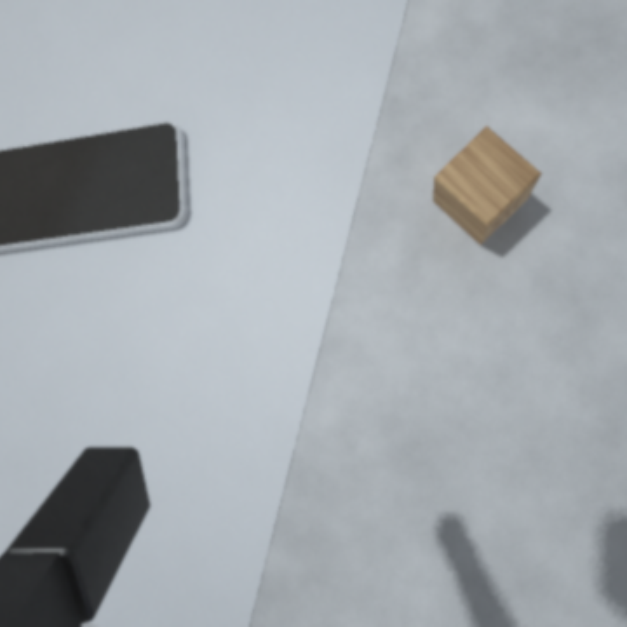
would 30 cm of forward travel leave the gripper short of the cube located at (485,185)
no
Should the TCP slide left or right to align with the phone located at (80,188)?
left
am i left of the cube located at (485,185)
yes
